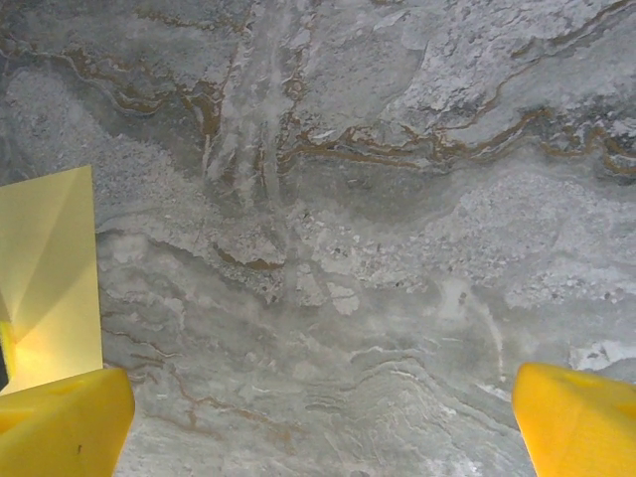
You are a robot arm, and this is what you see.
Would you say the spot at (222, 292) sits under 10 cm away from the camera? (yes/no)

no

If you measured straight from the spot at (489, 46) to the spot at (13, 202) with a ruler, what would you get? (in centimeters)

about 27.5 cm

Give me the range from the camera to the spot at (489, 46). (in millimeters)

about 159 mm

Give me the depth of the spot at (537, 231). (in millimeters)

about 151 mm

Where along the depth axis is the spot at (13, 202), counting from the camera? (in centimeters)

about 23.5 cm

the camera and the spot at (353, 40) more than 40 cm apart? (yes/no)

no

